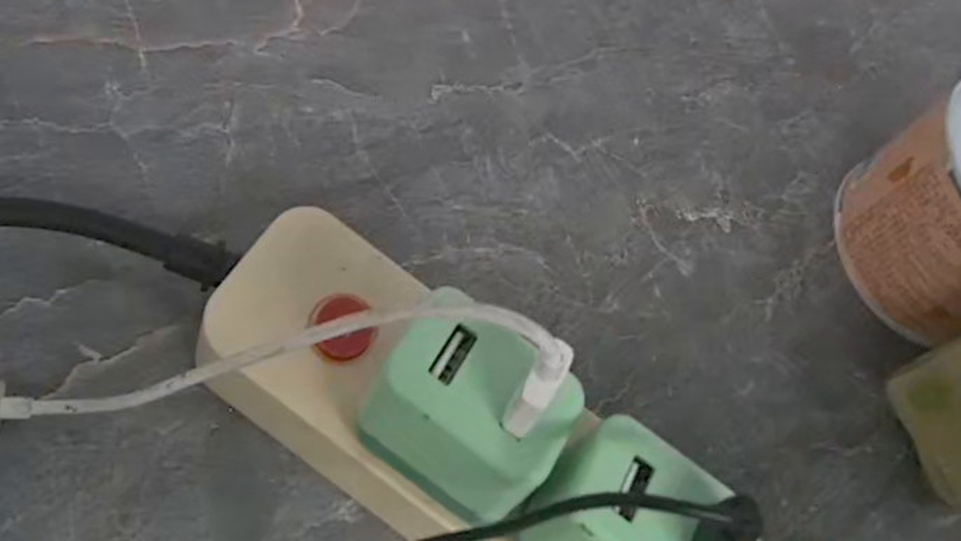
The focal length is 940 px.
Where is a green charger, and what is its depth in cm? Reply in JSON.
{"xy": [440, 397], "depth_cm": 18.9}
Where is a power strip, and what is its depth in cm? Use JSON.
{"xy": [300, 397], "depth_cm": 22.8}
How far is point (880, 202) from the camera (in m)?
0.326
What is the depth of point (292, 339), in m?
0.230
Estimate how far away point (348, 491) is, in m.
0.250
